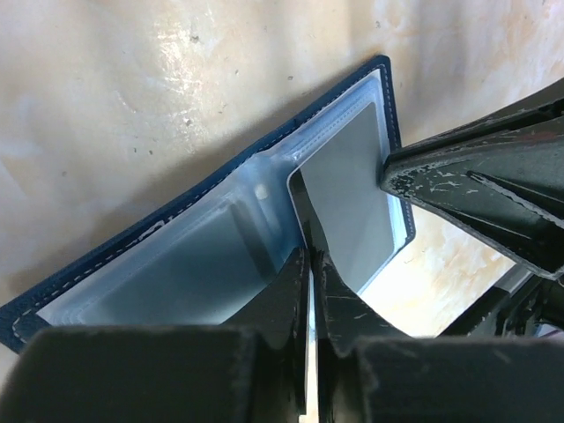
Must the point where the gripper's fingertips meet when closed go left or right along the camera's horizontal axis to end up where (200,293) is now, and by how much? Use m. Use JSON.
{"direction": "left", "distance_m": 0.038}

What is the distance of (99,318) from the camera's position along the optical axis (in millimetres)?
111

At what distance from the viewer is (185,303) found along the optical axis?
12.6 cm

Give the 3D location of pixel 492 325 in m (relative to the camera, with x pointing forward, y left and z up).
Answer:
(0.347, -0.201, -0.109)

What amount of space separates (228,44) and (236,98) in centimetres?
1.6

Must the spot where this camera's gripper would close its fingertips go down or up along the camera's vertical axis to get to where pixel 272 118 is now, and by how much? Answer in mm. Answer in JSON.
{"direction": "up", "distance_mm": 52}

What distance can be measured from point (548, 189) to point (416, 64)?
0.258ft

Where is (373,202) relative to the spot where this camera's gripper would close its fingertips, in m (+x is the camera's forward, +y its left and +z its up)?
(0.022, -0.030, 0.024)

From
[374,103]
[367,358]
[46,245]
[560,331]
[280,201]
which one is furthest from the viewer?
[560,331]

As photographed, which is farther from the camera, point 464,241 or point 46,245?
point 464,241

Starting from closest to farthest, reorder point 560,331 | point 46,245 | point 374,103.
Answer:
point 46,245, point 374,103, point 560,331

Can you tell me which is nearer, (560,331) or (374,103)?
(374,103)

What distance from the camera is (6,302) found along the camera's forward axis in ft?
0.34

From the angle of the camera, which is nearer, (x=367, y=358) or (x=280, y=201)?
(x=367, y=358)

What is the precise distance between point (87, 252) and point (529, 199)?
0.15m

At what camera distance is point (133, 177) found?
113mm

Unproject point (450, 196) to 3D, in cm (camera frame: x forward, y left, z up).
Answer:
(15.4, -7.0, 0.6)

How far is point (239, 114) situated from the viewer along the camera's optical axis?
12.7 cm

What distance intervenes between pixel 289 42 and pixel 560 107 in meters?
0.10

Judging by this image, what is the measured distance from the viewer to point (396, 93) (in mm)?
169

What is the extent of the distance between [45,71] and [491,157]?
0.465 ft

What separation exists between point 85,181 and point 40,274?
0.092ft

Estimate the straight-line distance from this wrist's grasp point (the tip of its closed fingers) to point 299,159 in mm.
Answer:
42

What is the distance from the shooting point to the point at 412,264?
0.741 ft

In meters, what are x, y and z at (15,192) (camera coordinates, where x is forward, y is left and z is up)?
(0.098, 0.065, 0.005)

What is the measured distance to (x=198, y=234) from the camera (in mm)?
123

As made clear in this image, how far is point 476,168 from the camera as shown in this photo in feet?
0.47
